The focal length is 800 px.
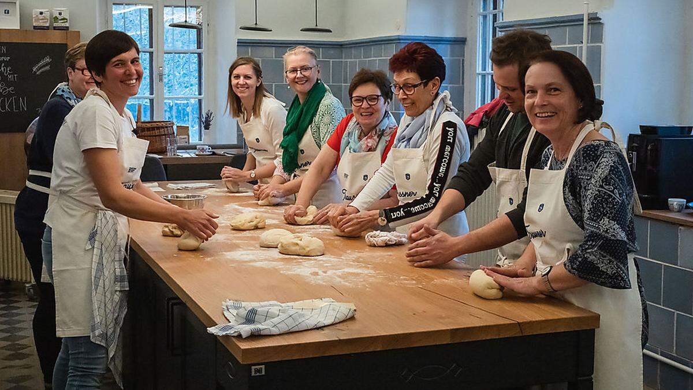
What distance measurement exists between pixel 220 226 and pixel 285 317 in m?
1.60

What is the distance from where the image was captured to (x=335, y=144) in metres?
3.91

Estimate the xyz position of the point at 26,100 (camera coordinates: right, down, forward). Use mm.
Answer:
(-2895, -856, 7223)

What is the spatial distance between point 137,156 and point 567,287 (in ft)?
5.49

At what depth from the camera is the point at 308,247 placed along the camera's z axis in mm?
2775

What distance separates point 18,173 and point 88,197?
4738 millimetres

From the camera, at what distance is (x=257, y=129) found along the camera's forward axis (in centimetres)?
451

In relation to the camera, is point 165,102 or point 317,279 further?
point 165,102

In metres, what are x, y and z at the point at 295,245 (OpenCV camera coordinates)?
(-0.18, 0.18, 2.79)

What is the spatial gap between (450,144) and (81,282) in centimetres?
142

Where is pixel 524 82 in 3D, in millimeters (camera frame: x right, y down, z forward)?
(499, -314, 2236)

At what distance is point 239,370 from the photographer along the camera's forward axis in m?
1.82

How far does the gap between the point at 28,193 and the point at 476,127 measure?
2.70m

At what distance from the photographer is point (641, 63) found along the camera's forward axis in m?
4.46

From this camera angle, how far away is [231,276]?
246 centimetres

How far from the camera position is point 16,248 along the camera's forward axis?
6000 millimetres

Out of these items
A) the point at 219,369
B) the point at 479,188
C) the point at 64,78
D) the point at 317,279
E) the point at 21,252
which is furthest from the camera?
the point at 64,78

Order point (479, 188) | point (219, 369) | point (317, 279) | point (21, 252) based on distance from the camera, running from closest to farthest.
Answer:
point (219, 369) < point (317, 279) < point (479, 188) < point (21, 252)

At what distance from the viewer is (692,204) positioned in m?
3.82

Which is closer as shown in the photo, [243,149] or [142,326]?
[142,326]

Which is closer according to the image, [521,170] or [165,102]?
[521,170]

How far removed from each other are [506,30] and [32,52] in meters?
4.37

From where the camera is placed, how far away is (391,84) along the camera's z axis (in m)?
3.59
